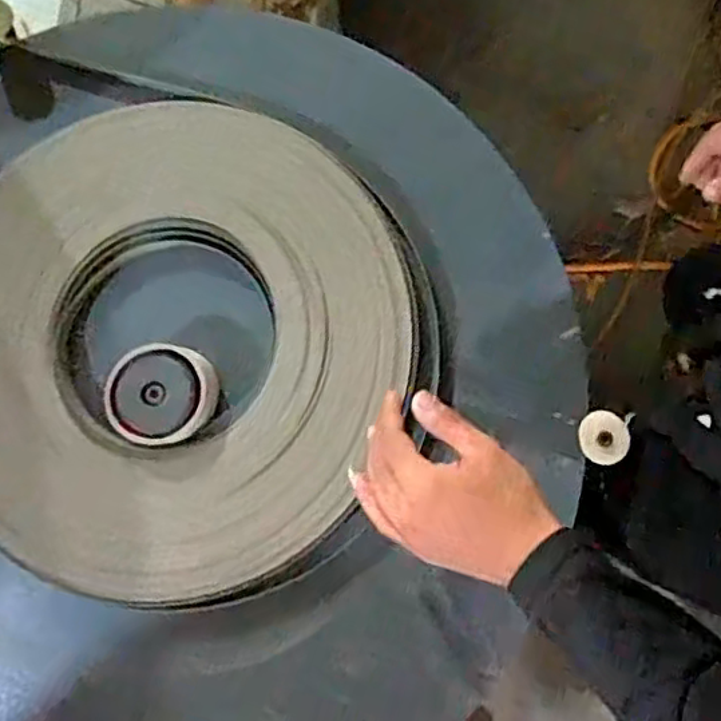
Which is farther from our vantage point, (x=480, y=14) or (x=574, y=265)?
(x=480, y=14)

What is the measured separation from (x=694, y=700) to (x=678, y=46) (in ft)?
4.89

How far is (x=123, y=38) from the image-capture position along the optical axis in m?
0.72

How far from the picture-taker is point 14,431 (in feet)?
2.26

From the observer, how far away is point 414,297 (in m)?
0.69

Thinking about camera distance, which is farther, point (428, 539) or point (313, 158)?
point (313, 158)

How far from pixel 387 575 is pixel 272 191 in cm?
35.0

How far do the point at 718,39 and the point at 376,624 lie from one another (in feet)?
4.81

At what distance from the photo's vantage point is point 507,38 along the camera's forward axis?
1.69 meters

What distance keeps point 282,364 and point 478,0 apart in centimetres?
137.5

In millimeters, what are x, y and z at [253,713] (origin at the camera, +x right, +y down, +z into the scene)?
(-81, 278, 675)

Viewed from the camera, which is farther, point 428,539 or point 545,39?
point 545,39

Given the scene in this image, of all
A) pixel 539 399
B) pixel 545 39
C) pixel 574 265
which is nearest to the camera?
pixel 539 399

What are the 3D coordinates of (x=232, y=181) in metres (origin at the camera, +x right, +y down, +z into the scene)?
(-0.115, -0.165, 0.701)

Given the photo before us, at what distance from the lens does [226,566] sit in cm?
68.2

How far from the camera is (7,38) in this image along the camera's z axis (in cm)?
74.8

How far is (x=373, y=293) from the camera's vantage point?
679mm

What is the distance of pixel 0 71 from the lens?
2.440ft

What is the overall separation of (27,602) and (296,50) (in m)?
0.52

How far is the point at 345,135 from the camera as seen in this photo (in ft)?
2.29

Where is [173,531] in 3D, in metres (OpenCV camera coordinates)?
(-0.150, 0.137, 0.684)

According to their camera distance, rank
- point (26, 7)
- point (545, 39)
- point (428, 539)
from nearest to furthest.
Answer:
point (428, 539) < point (26, 7) < point (545, 39)

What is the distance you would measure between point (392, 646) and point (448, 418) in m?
0.23
